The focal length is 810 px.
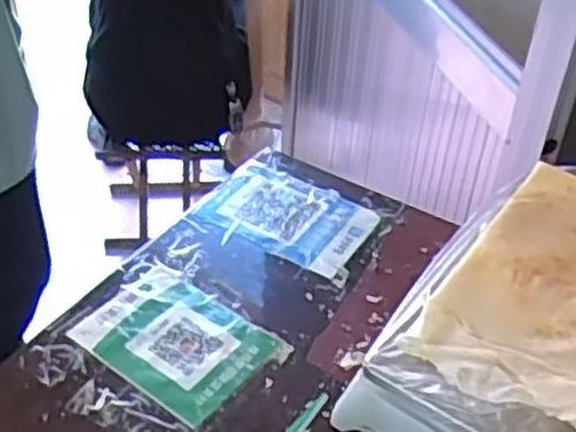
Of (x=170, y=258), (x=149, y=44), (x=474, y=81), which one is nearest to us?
(x=170, y=258)

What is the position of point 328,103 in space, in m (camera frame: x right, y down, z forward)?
(0.098, -0.271, 1.943)

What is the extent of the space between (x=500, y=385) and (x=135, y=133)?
1348mm

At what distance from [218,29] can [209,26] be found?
0.033 m

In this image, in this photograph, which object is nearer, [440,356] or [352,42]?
[440,356]

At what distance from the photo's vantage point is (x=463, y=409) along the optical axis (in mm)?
600

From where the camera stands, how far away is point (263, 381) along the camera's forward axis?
30.66 inches

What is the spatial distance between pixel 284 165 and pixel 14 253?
0.517m

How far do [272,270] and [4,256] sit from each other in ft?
1.945

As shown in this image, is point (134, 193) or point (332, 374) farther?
point (134, 193)

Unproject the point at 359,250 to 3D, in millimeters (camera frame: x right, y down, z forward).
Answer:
(82, 40, 926)

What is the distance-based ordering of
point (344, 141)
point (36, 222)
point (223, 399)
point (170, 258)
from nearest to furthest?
point (223, 399), point (170, 258), point (36, 222), point (344, 141)

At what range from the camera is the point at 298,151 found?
2.069m

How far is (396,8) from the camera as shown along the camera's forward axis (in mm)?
1257

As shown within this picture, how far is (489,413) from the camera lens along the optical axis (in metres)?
0.595

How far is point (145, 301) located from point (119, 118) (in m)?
1.032

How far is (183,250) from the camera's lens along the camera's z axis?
0.902 m

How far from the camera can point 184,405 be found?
2.453 feet

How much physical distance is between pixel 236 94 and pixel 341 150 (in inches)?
14.57

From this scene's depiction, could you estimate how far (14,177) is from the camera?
1.140 meters

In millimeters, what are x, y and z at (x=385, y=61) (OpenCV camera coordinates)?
(218, -346, 1802)

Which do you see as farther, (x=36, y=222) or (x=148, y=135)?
(x=148, y=135)

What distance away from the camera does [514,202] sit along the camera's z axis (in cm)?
77.6
